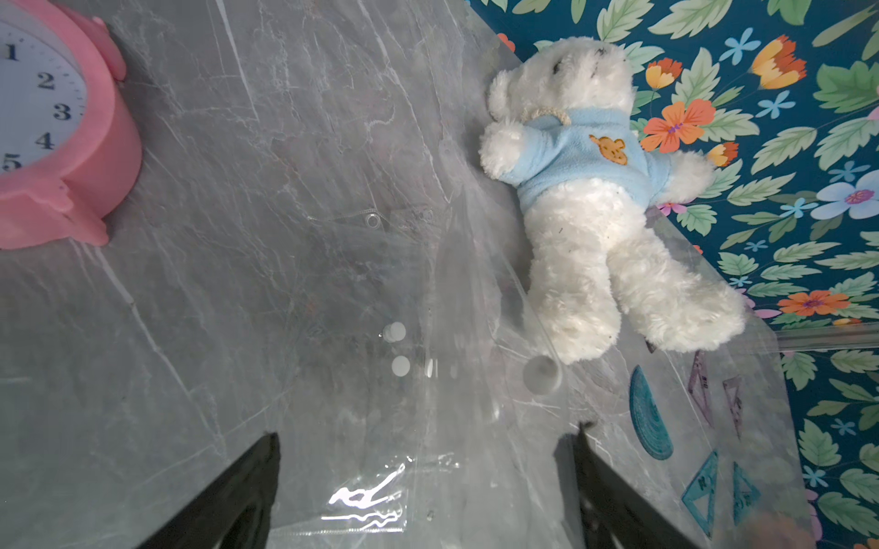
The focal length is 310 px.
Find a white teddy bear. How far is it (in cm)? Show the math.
Position in the image: (560, 147)
Opposite edges: (555, 43), (661, 348)
Apparent span = sqrt((661 - 555)^2 + (348 - 43)^2) = 323 px
True span ≈ 28.3 cm
Depth = focal length * true span / apparent span = 310 * 28.3 / 323 = 27.2 cm
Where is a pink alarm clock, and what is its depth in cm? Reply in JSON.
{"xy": [71, 155], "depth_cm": 13.2}
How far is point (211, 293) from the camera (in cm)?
17.5
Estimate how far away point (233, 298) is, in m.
0.18
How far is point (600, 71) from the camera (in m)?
0.26
